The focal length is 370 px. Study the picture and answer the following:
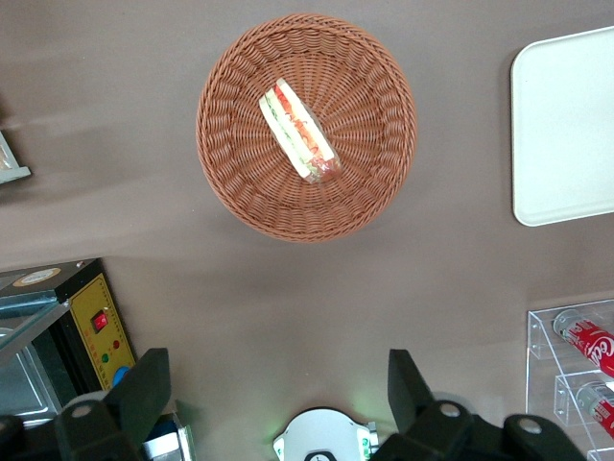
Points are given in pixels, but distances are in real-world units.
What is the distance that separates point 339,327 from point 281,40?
1.489 feet

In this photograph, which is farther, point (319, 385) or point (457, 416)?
point (319, 385)

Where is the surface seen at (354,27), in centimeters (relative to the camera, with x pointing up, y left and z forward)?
(25.2, -5.4, 44.8)

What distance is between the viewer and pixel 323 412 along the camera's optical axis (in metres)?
0.680

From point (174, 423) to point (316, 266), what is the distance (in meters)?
0.374

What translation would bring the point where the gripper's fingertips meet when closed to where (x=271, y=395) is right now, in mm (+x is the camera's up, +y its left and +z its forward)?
(-246, 58, 531)

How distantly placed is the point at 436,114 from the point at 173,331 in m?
0.556

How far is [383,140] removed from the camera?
53.3 centimetres

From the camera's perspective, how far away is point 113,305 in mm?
614

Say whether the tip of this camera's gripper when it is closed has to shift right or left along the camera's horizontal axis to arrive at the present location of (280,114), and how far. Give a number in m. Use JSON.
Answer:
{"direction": "left", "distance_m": 0.024}

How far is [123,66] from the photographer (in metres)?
0.515

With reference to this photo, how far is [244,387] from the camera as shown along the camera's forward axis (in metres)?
0.689

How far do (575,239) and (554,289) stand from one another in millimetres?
91

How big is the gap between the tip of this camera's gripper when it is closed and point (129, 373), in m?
0.062

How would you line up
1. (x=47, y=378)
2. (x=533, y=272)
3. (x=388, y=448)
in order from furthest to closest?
1. (x=533, y=272)
2. (x=47, y=378)
3. (x=388, y=448)

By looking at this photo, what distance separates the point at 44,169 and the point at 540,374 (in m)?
0.908

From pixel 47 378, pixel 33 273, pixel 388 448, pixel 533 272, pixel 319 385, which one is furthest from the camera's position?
pixel 319 385

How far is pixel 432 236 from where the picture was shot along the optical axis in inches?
23.49

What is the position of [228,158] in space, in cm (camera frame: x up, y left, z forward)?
(11.0, 11.6, 53.4)

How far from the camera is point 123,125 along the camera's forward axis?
539mm

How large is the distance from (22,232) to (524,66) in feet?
2.611

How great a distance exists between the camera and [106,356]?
0.577 meters

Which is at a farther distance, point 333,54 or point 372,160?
point 372,160

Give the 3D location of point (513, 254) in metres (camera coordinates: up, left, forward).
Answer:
(-0.030, -0.334, 0.606)

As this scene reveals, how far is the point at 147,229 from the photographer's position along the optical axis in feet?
1.935

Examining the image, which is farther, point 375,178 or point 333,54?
point 375,178

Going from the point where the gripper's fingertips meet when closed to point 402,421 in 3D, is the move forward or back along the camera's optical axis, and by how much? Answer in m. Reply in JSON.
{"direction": "back", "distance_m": 0.039}
